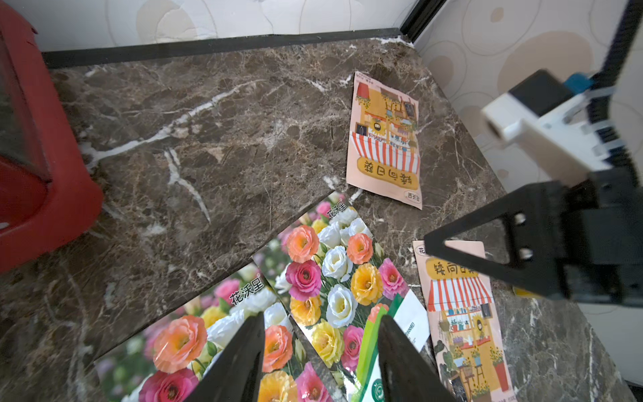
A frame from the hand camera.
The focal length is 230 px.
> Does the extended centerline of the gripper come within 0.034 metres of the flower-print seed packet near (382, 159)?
no
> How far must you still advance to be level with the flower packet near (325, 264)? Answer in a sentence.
The approach depth from the fingertips to the flower packet near (325, 264) is about 0.103 metres.
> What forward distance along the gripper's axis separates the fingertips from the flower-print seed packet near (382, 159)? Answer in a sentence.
The along-axis distance from the fingertips to the flower-print seed packet near (382, 159) works out to 0.217 metres.
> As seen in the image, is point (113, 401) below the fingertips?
Yes.
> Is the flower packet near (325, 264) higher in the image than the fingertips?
Yes.
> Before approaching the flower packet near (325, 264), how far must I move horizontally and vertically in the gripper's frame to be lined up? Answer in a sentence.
The sideways and vertical offset from the gripper's axis to the flower packet near (325, 264) is 0.006 metres right and 0.059 metres down.
